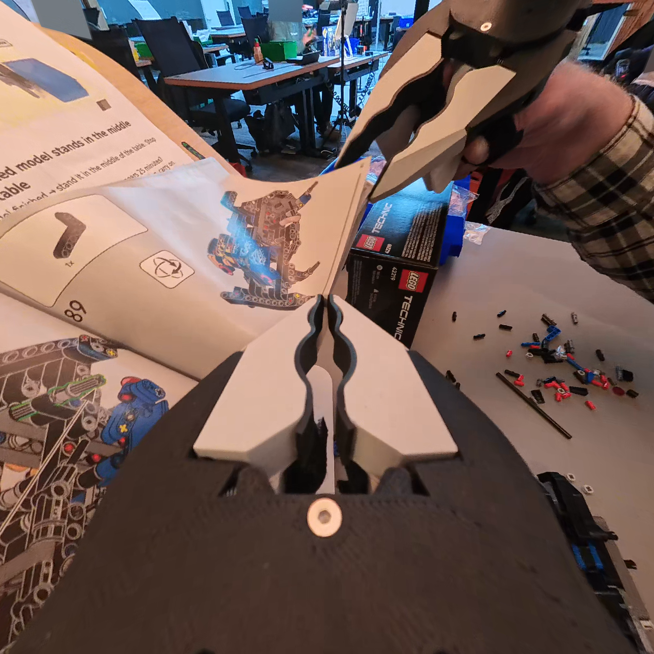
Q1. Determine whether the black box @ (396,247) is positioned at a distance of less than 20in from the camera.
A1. yes

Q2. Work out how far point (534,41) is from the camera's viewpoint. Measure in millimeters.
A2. 153mm

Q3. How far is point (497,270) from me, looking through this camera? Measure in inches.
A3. 19.6in

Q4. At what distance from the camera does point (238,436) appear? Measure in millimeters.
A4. 67mm

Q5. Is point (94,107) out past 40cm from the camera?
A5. no

